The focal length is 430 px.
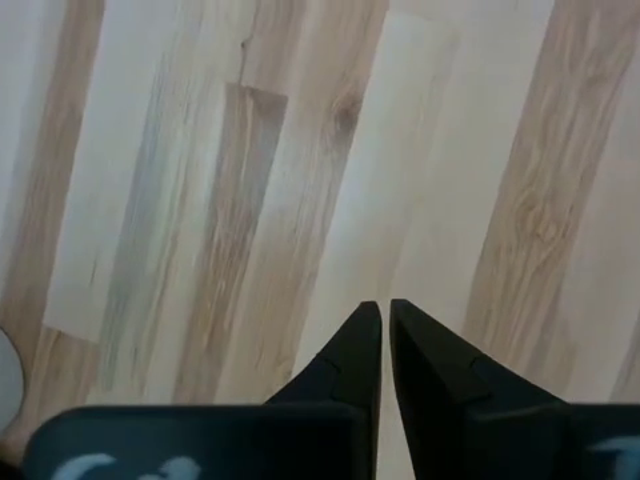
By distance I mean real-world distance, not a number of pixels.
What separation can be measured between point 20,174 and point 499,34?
315mm

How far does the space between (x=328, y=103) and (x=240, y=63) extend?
60 mm

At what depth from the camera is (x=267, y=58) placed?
0.261 m

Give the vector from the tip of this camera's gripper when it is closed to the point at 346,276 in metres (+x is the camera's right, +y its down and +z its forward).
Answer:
(0.000, 0.002, 0.149)

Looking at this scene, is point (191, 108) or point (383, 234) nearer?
point (383, 234)

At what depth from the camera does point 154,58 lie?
10.85 inches

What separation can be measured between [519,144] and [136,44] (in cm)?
24.0

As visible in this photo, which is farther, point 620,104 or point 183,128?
point 183,128

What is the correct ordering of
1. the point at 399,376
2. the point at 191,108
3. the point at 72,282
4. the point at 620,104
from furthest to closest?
the point at 72,282
the point at 191,108
the point at 620,104
the point at 399,376

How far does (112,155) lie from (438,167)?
0.205 metres

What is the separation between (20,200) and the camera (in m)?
0.301

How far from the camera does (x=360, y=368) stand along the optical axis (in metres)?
0.069

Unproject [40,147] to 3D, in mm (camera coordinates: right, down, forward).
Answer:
(-185, -61, 296)

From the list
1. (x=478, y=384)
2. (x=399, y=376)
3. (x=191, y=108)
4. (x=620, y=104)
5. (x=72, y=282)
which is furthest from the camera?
(x=72, y=282)

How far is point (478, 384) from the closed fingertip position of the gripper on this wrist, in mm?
47

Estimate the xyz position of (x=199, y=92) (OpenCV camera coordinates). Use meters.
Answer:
(-0.074, -0.091, 0.271)

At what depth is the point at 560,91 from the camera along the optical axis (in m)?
0.228

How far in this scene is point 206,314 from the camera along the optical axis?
0.277 metres

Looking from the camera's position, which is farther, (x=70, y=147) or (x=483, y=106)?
(x=70, y=147)

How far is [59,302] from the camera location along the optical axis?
0.299 metres

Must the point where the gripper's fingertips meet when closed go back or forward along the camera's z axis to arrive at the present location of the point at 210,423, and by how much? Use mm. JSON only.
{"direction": "back", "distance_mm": 73}

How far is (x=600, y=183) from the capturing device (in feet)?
0.740

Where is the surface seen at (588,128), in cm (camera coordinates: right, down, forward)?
(14.6, -6.0, 22.6)

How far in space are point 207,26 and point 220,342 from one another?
0.196 meters

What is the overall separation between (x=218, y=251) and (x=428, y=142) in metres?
0.143

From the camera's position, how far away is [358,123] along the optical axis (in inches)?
9.91

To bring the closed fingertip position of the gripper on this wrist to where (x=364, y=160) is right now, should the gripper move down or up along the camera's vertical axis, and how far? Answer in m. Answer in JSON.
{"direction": "up", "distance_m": 0.067}
